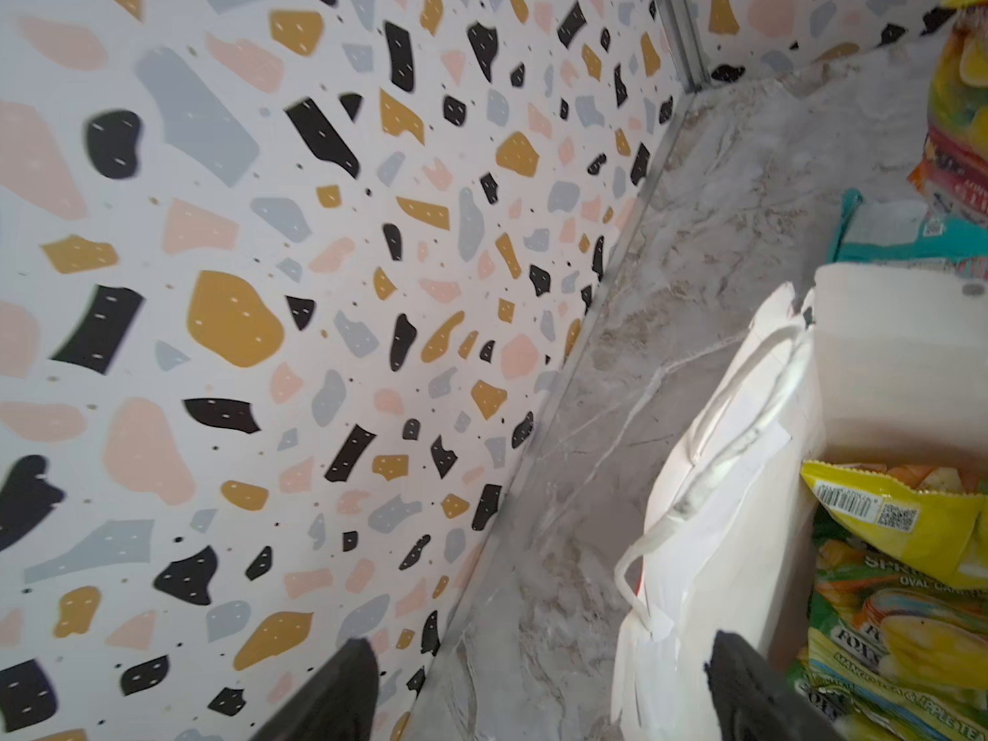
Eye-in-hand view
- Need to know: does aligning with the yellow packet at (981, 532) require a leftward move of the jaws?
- No.
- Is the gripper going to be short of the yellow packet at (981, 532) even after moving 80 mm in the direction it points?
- Yes.
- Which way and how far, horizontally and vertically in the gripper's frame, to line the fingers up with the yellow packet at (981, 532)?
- 222 mm right; 66 mm down.
